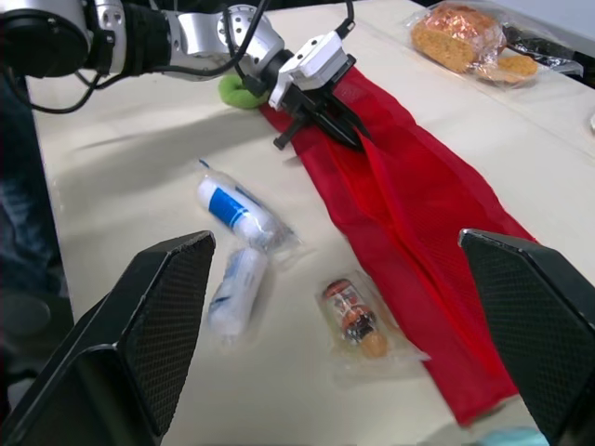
In camera coordinates, the point at [20, 205] has a depth of 762mm.
The point at [229, 105] has a depth from the camera of 487mm.
As far as I can tell, the point at [535, 368] is 71mm from the camera.
